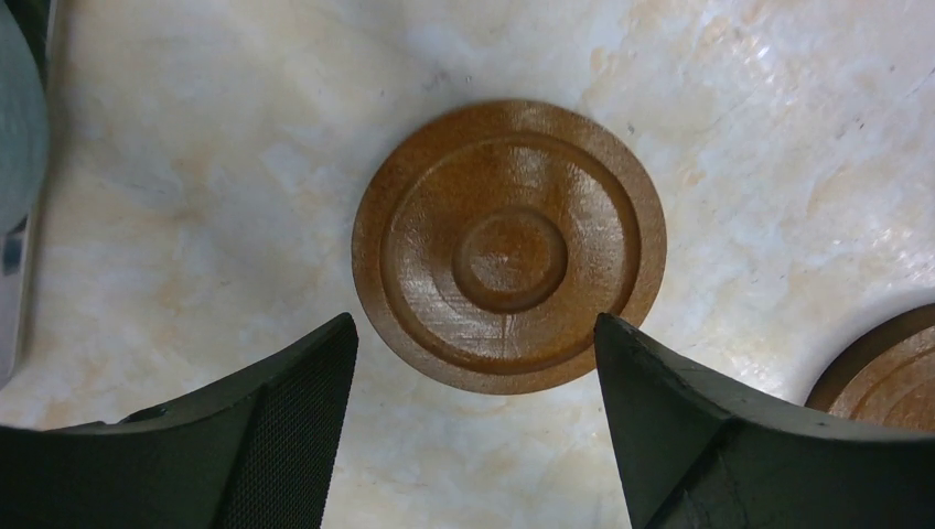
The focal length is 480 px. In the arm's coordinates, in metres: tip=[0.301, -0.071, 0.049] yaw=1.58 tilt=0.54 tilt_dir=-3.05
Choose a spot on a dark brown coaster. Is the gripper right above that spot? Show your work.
Dark brown coaster: at (511, 225)
Where the gripper would land: (479, 292)
Error right in the picture ~ 0.011 m
Error up in the picture ~ 0.026 m
Picture right, in the arm's axes = (cos(yaw), sin(yaw)) = (cos(1.58), sin(1.58)) = (-0.009, 1.000)
Picture up, in the arm's axes = (-sin(yaw), cos(yaw)) = (-1.000, -0.009)
Move = error right * picture right + error up * picture up = 0.011 * (-0.009, 1.000) + 0.026 * (-1.000, -0.009) = (-0.026, 0.011) m
Target = tip + move = (0.301, -0.071) + (-0.026, 0.011) = (0.275, -0.060) m
Length of the move = sqrt((-0.026)**2 + 0.011**2) = 0.028 m
Lined up (within 0.02 m)? 0.028 >= 0.02, so no
